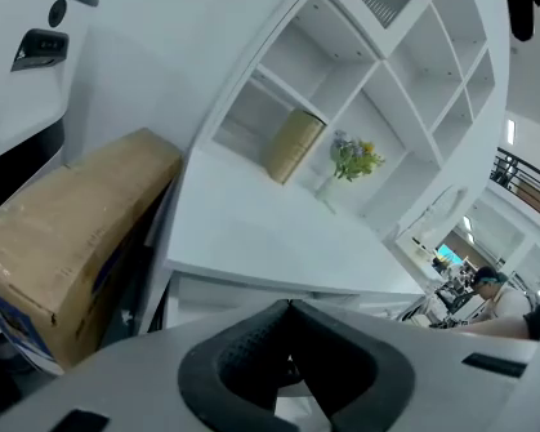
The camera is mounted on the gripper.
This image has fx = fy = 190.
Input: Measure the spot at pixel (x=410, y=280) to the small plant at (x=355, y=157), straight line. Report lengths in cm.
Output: Estimated: 60.9 cm.
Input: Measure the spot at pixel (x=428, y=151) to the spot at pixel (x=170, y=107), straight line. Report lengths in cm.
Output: Estimated: 115.0 cm.
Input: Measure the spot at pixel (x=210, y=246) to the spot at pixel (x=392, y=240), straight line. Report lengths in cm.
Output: Estimated: 164.3 cm.
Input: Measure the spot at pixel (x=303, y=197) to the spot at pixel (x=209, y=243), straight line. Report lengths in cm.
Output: Estimated: 51.1 cm.
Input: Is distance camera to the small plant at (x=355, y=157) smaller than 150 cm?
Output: yes
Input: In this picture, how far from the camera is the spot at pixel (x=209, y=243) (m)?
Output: Looks like 0.256 m.
